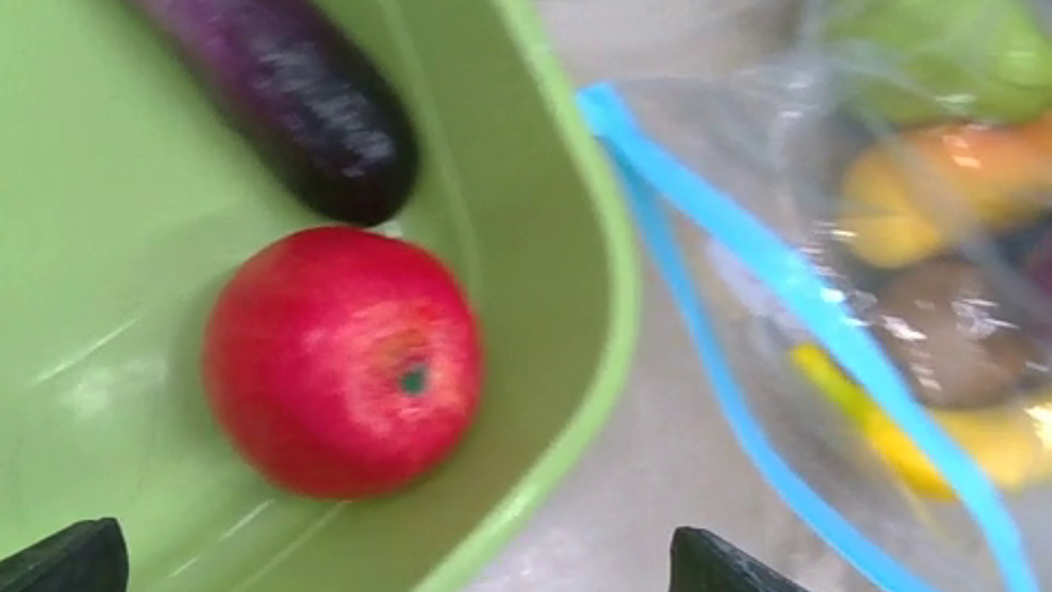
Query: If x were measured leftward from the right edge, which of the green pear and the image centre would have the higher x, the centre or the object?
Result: the centre
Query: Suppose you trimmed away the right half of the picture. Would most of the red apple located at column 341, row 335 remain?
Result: yes
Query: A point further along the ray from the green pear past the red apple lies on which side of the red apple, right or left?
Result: left
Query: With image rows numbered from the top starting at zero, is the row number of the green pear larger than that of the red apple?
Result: no
